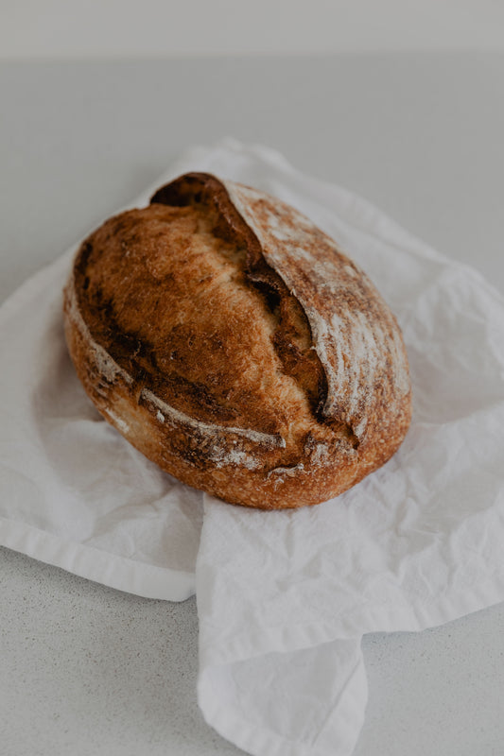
[request] Distance, the bread @ [237, 346] to point [181, 459]?
A: 2.8 cm B: 4.7 cm C: 1.7 cm D: 7.7 cm
[reply] D
[request] Where along the depth axis is the bread, counting from the camera?
A: 53.4 cm B: 75.1 cm C: 26.9 cm D: 37.9 cm
[reply] B
[request] As seen in the photo, which lies farther from the camera: point [497, 270] or point [275, 560]?
A: point [275, 560] B: point [497, 270]
[reply] B
[request] Guess how far point [233, 436] is from the lens.
A: 150.1 cm B: 74.7 cm
[reply] B
[request] what is distance between point [497, 270] and point [233, 436]
A: 19.9 cm B: 12.2 cm C: 32.4 cm D: 7.5 cm
[reply] C
[request] What depth does the camera see point [181, 459] at?
A: 141.6 cm B: 76.7 cm
[reply] B
